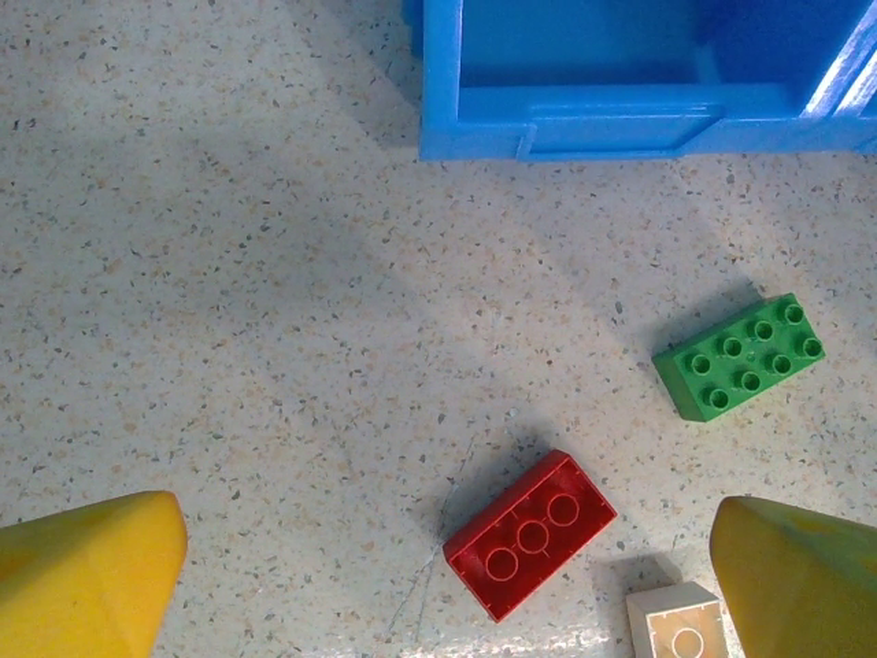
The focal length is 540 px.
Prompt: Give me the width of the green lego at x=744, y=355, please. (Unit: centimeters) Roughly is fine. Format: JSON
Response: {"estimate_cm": 3}

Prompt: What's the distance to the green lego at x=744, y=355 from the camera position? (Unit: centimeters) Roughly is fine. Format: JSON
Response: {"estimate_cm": 23}

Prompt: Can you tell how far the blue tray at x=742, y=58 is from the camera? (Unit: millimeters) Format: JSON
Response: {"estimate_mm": 225}

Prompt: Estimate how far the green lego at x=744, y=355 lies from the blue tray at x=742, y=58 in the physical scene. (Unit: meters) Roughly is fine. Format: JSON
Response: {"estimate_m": 0.13}

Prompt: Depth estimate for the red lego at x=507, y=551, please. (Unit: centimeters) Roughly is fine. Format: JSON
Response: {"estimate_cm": 21}

